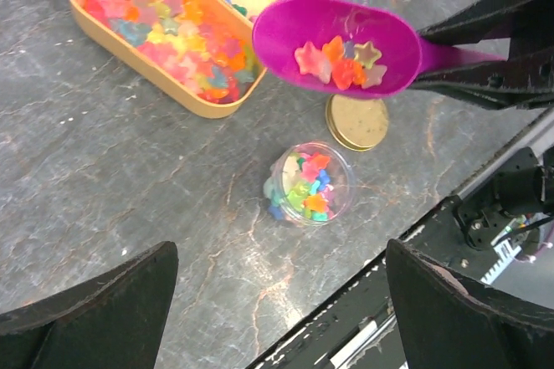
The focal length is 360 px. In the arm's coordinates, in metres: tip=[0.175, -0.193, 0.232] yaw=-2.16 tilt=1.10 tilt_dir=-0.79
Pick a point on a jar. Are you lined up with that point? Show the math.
Jar: at (309, 186)
Where the gripper would land if it went straight down: (199, 260)
Gap right in the image ≈ 0.099 m
Gap up in the image ≈ 0.073 m
Image right, in the arm's axes = (cos(yaw), sin(yaw)) = (cos(-2.16), sin(-2.16)) = (-0.556, -0.831)
Image up, in the arm's axes = (-sin(yaw), cos(yaw)) = (0.831, -0.556)
Move = gap right · image right + gap up · image up = 0.099 · (-0.556, -0.831) + 0.073 · (0.831, -0.556) = (0.006, -0.123) m
New position = tip + move = (0.175, -0.193) + (0.006, -0.123) = (0.181, -0.316) m
Length of the move = √(0.006² + (-0.123)²) = 0.123 m
Lined up (within 0.02 m)? 0.123 ≥ 0.02, so no
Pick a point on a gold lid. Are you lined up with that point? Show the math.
Gold lid: at (356, 116)
Where the gripper would land if it went straight down: (199, 260)
Gap right in the image ≈ 0.180 m
Gap up in the image ≈ 0.172 m
Image right, in the arm's axes = (cos(yaw), sin(yaw)) = (cos(-2.16), sin(-2.16)) = (-0.556, -0.831)
Image up, in the arm's axes = (-sin(yaw), cos(yaw)) = (0.831, -0.556)
Move = gap right · image right + gap up · image up = 0.180 · (-0.556, -0.831) + 0.172 · (0.831, -0.556) = (0.043, -0.245) m
New position = tip + move = (0.175, -0.193) + (0.043, -0.245) = (0.218, -0.438) m
Length of the move = √(0.043² + (-0.245)²) = 0.249 m
Lined up (within 0.02 m)? 0.249 ≥ 0.02, so no
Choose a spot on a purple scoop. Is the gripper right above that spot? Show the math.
Purple scoop: at (297, 21)
Where the gripper would land if it went straight down: (199, 260)
Gap right in the image ≈ 0.030 m
Gap up in the image ≈ 0.145 m
Image right, in the arm's axes = (cos(yaw), sin(yaw)) = (cos(-2.16), sin(-2.16)) = (-0.556, -0.831)
Image up, in the arm's axes = (-sin(yaw), cos(yaw)) = (0.831, -0.556)
Move = gap right · image right + gap up · image up = 0.030 · (-0.556, -0.831) + 0.145 · (0.831, -0.556) = (0.104, -0.106) m
New position = tip + move = (0.175, -0.193) + (0.104, -0.106) = (0.279, -0.299) m
Length of the move = √(0.104² + (-0.106)²) = 0.148 m
Lined up (within 0.02 m)? 0.148 ≥ 0.02, so no
